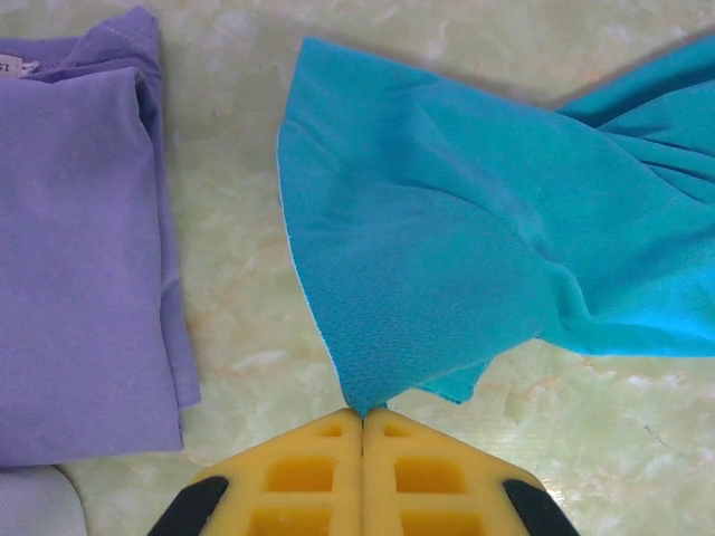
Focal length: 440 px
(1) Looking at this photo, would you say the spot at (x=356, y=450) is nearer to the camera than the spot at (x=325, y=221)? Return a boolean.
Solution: true
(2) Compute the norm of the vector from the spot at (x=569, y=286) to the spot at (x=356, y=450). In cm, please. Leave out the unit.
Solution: 18.3
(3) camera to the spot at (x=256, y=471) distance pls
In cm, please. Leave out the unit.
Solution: 6.6
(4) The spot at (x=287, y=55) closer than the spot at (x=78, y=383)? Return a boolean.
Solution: false
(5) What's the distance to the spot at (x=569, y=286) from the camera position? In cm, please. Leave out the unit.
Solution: 21.9
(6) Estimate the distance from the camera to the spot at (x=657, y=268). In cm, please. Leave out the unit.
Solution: 21.9
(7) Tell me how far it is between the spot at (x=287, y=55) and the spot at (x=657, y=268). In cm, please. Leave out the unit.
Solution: 22.9
